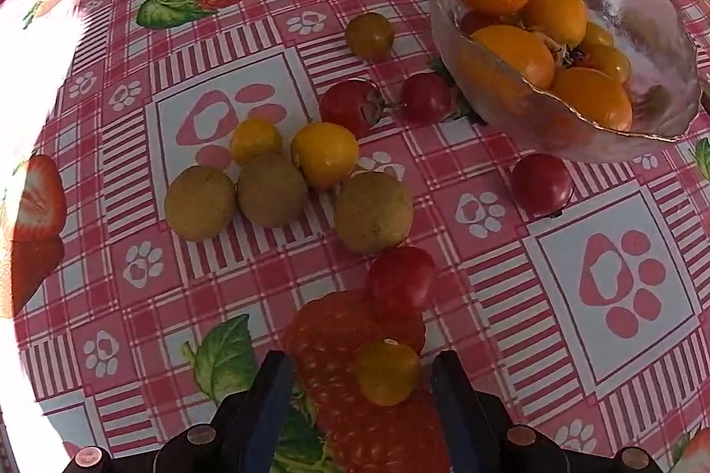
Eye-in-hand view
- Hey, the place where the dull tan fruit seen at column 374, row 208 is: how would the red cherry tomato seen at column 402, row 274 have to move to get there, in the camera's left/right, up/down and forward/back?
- Left by 0.8 centimeters / up by 2.0 centimeters / forward by 0.2 centimeters.
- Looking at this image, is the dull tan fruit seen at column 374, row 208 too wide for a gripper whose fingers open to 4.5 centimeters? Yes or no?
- No.
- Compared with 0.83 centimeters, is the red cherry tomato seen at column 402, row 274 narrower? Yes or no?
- No.
